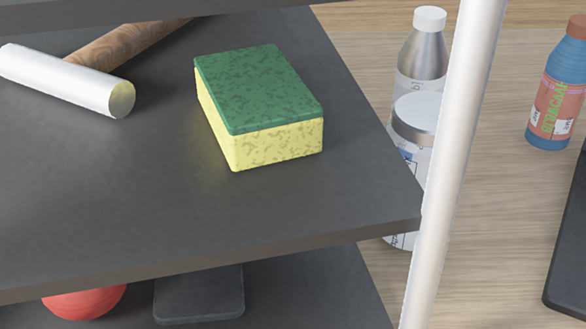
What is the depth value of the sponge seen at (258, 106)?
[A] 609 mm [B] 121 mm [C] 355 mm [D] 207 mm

C

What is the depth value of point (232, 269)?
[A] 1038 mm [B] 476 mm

B

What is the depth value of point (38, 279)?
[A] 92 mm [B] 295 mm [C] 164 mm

B

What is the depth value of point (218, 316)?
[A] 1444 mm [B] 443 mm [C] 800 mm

B

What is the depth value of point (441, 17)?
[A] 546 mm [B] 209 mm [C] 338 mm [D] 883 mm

A

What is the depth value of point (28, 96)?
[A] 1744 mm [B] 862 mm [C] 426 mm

C

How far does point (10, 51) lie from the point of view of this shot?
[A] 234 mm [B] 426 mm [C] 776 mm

B

